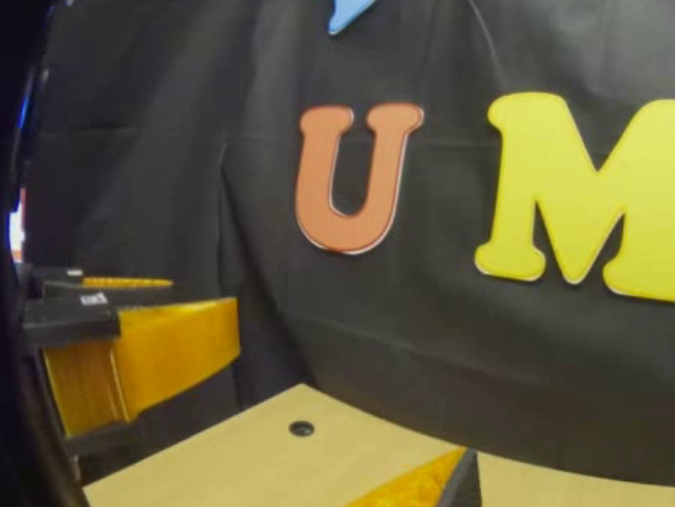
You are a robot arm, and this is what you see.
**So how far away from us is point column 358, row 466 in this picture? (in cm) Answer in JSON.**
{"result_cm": 78.3}

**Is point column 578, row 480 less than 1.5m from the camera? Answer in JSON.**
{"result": true}

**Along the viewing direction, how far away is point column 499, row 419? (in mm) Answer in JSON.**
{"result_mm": 773}

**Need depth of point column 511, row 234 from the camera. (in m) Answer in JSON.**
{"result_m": 0.722}

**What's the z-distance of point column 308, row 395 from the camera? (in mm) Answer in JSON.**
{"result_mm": 1088}

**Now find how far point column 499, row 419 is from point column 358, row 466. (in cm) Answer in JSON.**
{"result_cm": 26.5}

